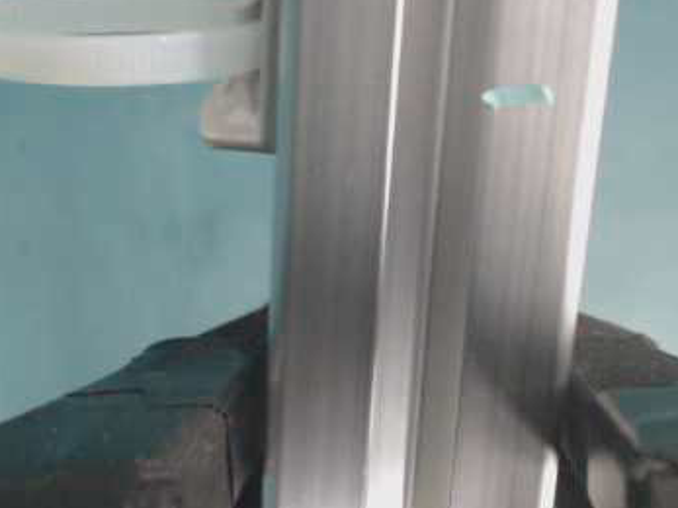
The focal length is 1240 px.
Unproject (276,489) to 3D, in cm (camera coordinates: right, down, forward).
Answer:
(-0.6, 2.3, 12.4)

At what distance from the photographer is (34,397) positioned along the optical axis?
446 millimetres

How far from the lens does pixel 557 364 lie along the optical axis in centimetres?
12.2

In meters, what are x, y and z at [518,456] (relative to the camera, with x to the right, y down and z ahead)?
(0.018, 0.020, 0.124)

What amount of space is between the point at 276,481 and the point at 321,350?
0.57 inches

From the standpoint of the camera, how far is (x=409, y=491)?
0.417 feet

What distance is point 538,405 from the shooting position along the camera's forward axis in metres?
0.12

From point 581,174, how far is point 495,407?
0.03 metres

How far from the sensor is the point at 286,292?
0.394 feet

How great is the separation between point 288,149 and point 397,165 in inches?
0.41

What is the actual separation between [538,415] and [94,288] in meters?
0.33

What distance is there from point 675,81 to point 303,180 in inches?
12.99

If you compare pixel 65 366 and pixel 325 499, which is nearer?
pixel 325 499

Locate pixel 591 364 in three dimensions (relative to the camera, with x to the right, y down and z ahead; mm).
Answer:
(24, 11, 119)

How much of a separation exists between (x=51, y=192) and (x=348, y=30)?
323 millimetres

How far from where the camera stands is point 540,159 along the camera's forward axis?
11.8cm

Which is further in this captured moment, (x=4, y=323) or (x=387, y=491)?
(x=4, y=323)

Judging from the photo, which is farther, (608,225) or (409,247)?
(608,225)

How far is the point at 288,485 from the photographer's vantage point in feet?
0.41

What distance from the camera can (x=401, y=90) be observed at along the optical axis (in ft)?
0.38

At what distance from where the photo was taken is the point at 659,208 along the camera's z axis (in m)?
0.43
